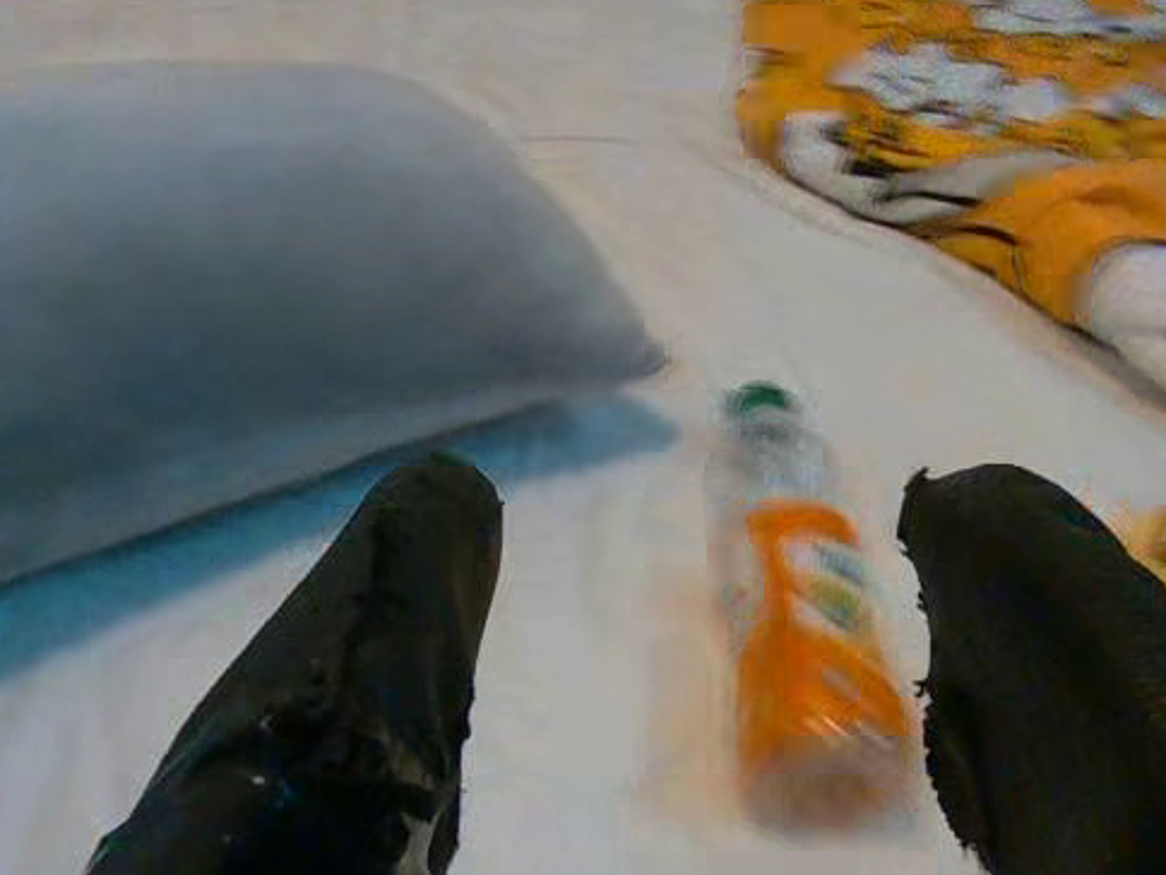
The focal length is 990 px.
Could a parallel gripper set to 1 inch close around the orange bottle? Reply YES or NO.
NO

